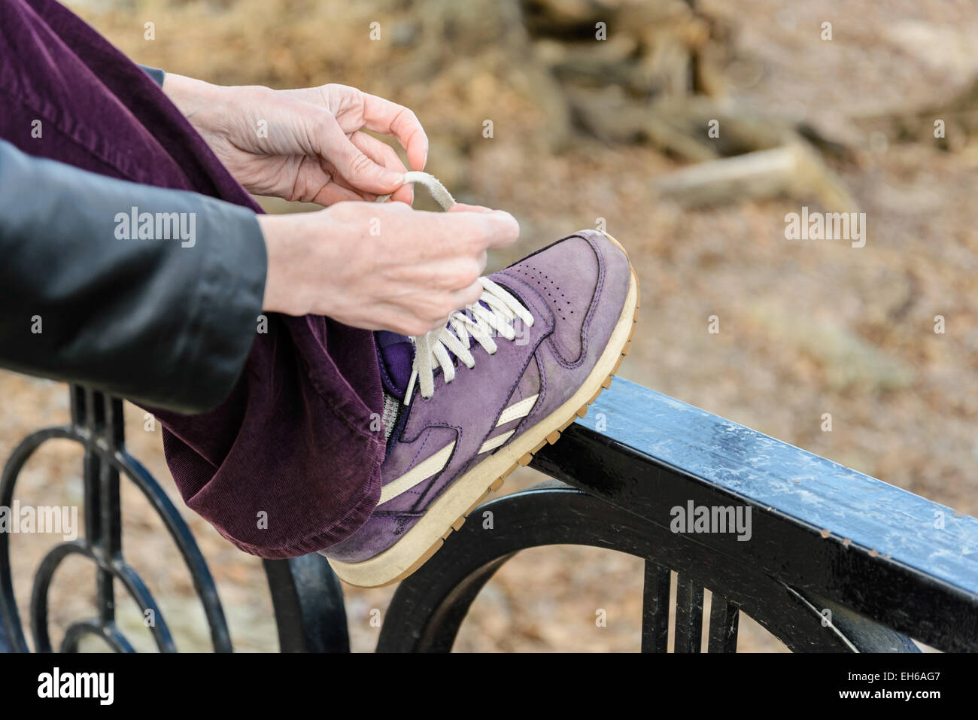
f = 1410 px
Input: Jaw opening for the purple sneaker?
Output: Roughly 4.1 in.
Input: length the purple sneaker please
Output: Estimated 10.3 in.
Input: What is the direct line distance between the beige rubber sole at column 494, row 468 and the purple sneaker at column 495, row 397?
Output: 2.0 in or so.
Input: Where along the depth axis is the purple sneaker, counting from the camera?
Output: I'd say 33.4 in.
